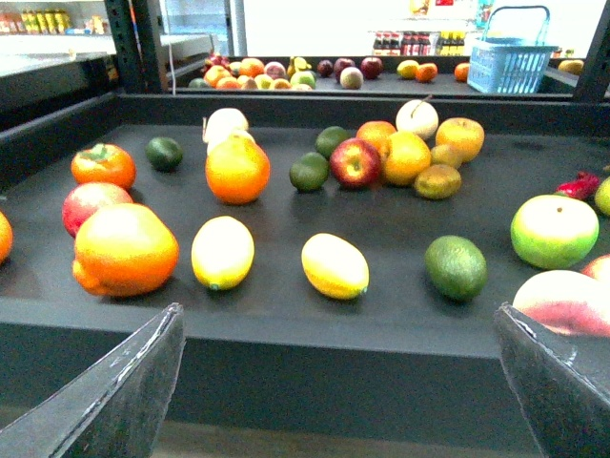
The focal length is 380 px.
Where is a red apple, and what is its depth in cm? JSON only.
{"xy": [355, 159], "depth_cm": 62.0}
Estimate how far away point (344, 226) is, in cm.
54.4
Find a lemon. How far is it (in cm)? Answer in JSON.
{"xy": [223, 243], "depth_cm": 38.9}
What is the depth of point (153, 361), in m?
0.08
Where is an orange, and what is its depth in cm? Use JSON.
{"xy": [126, 250], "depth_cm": 35.4}
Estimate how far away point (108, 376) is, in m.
0.07
